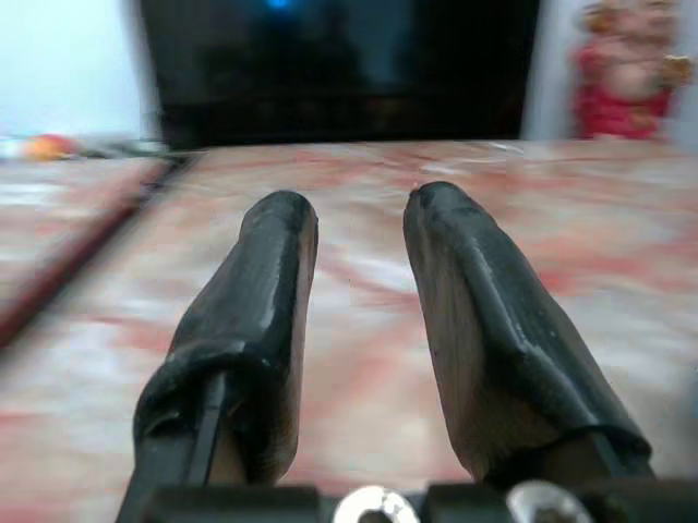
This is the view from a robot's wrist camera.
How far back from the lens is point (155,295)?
About 34.7 cm from the camera.
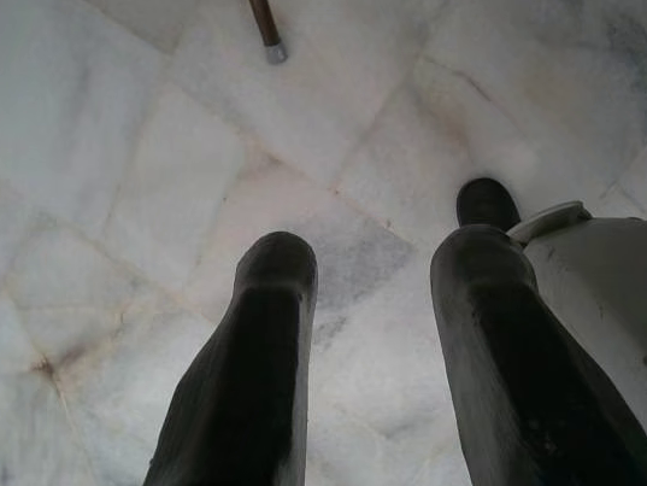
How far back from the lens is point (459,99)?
About 55.7 cm from the camera.
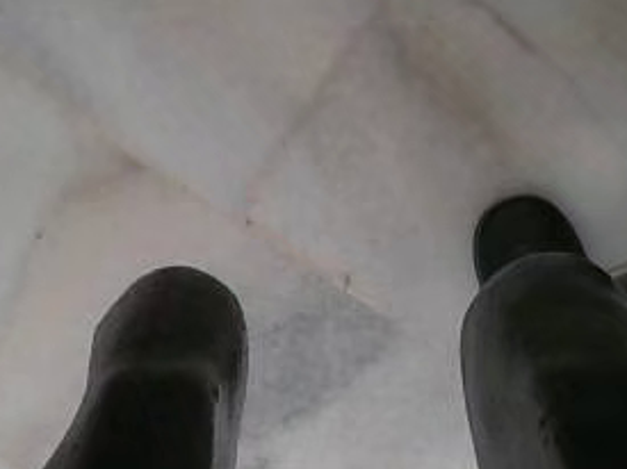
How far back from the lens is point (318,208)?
About 59.6 cm from the camera.
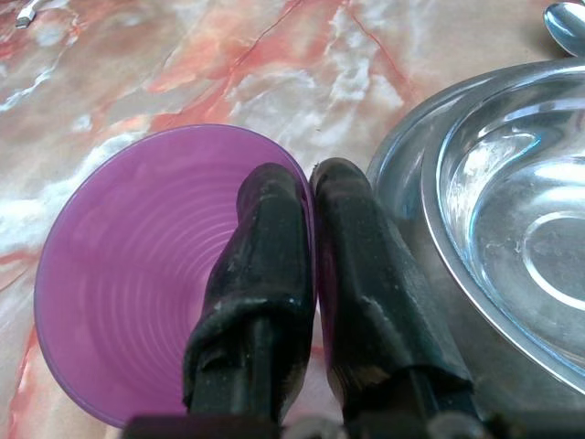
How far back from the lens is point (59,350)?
About 9.0 cm from the camera.
